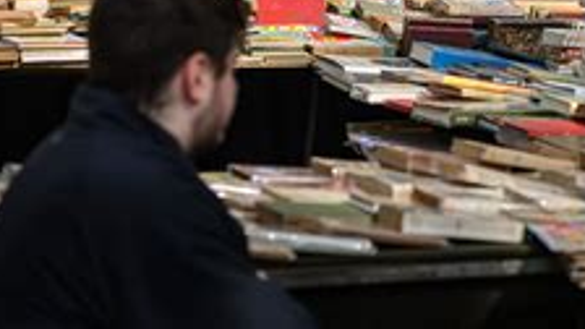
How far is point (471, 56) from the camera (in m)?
8.516
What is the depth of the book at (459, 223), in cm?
583.2
